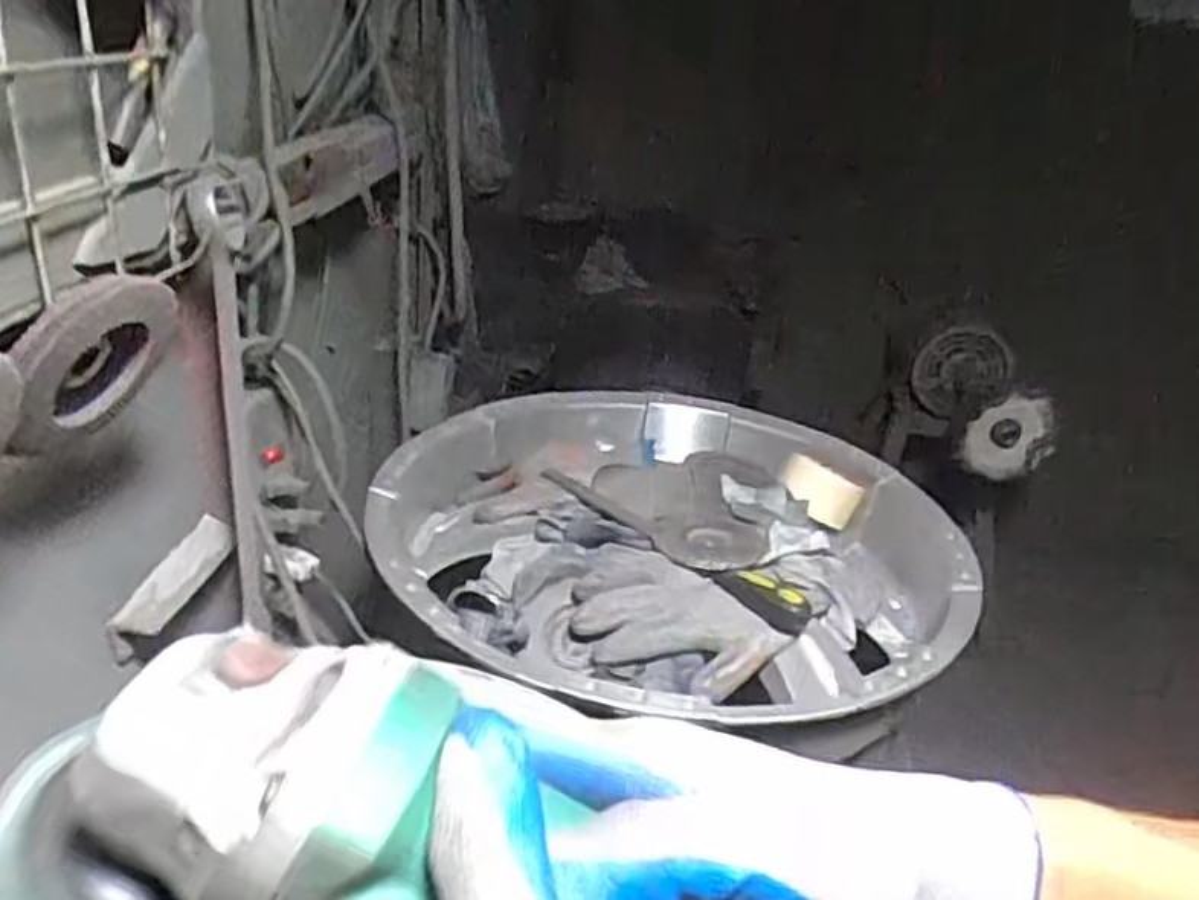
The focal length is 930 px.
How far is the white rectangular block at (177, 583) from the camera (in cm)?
63.1
